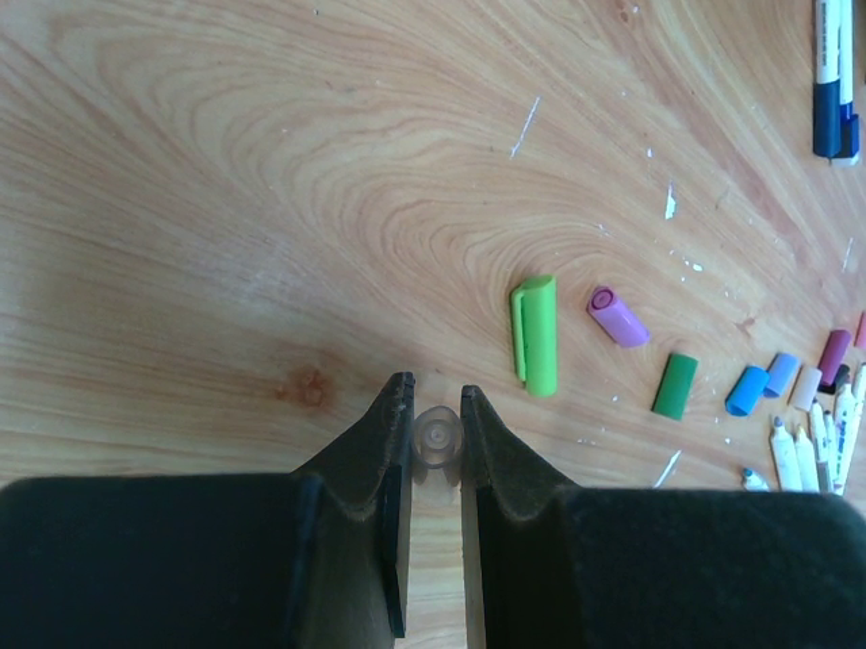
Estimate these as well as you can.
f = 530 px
<question>How far should the jaws open to grab the purple cap at 605,307 in centimeters?</question>
<answer>1.2</answer>
<question>Would you say the lime green pen cap at 533,298 is wider than 3.5cm? (yes/no)</question>
<answer>no</answer>
<question>For this image, determine the depth of the lime green pen cap at 533,298. I need it in centimeters.</question>
<answer>17.3</answer>
<question>Which one is less deep in the scene, the white marker pen at 780,442 or the purple cap at 605,307?</question>
<answer>purple cap</answer>
<question>Longest visible extent of the lime green pen cap at 533,298 in centimeters?</question>
<answer>4.2</answer>
